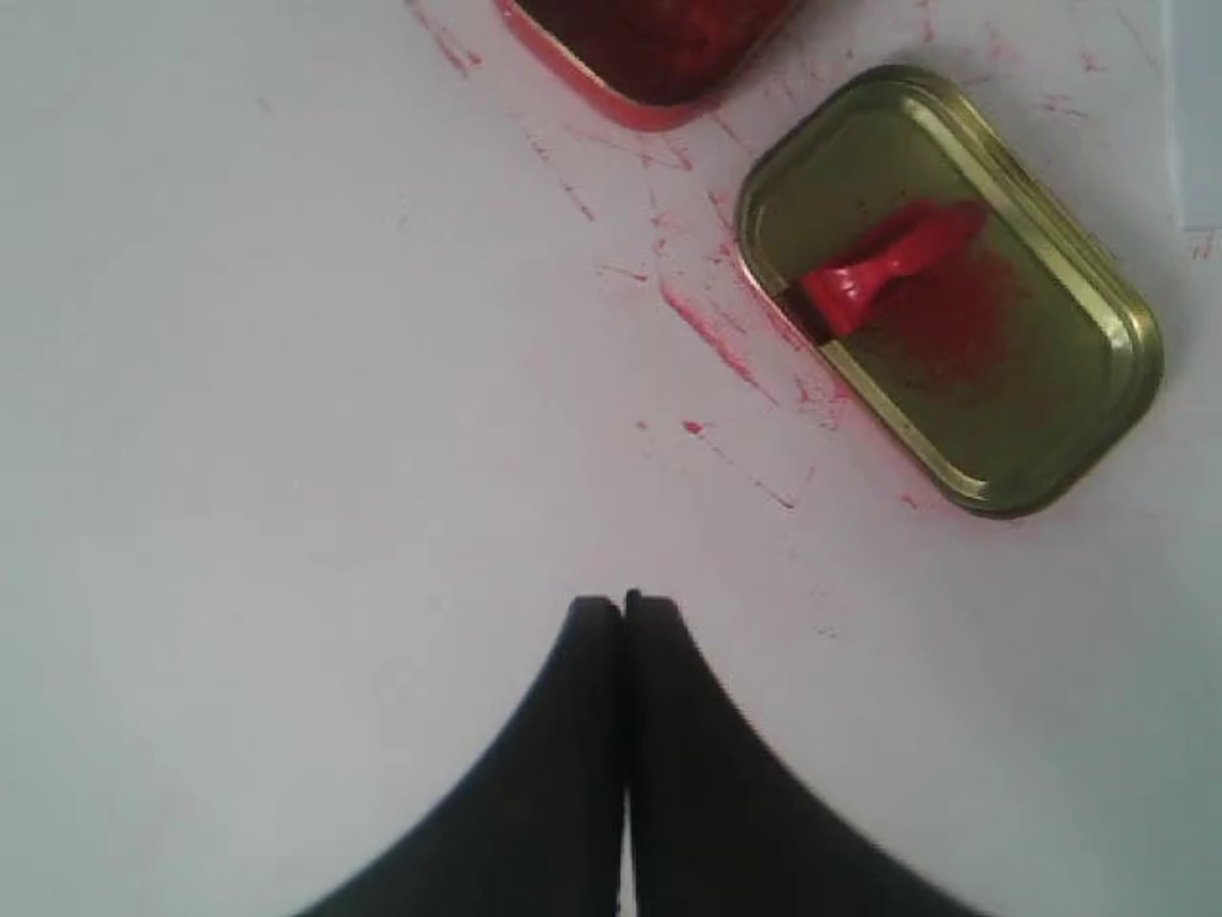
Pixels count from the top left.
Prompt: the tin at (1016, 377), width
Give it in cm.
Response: 8.6 cm.

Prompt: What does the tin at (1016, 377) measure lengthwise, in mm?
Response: 136 mm.

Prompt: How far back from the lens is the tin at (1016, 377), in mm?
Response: 289 mm.

